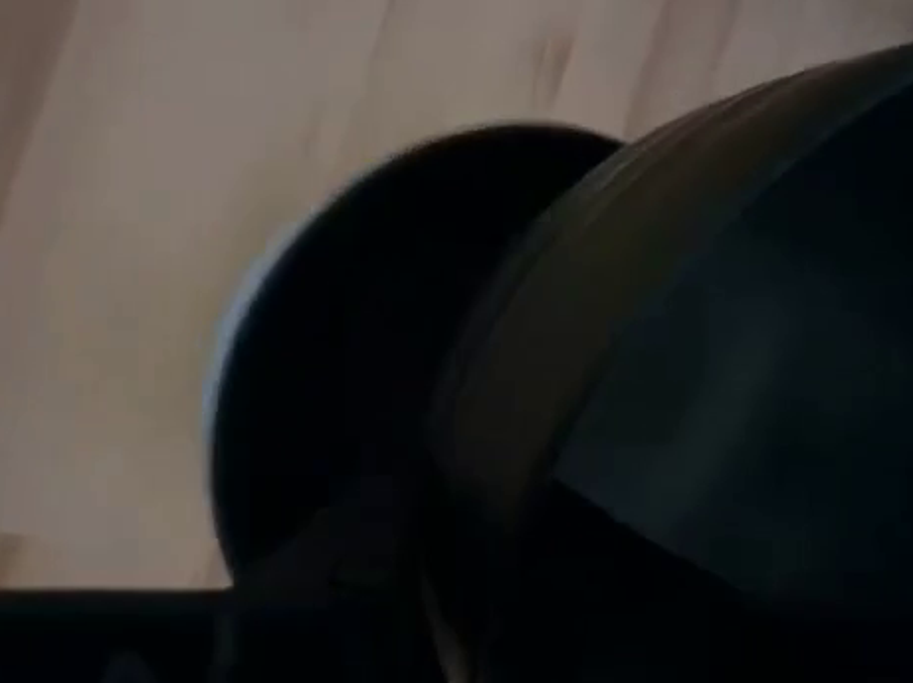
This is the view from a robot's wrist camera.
Gripper needs to face the top bowl at (749, 357). What's the shift across and up/down (inches)? Digits only. Count left and down as positive. Answer: -2.6, -0.4
What's the remaining forward stroke to the top bowl at (749, 357) (inches)? Digits only. Answer: 1.3
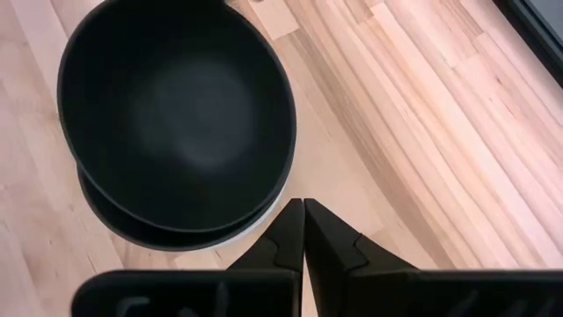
Gripper needs to face the top black bowl at (177, 115). What's the shift across and up/down (inches)? Digits only. Use signs: + is left and down. Answer: 3.5, -0.4
What's the remaining forward stroke to the top black bowl at (177, 115) (inches)? Digits only. Answer: 4.7
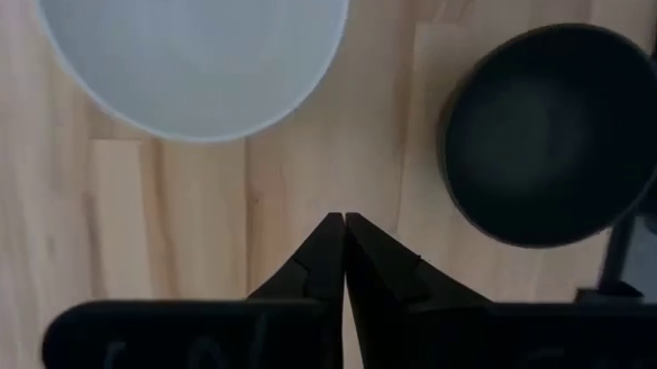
What's the remaining forward stroke to the black bowl at (554, 134) (inches)? Digits only. Answer: 7.8
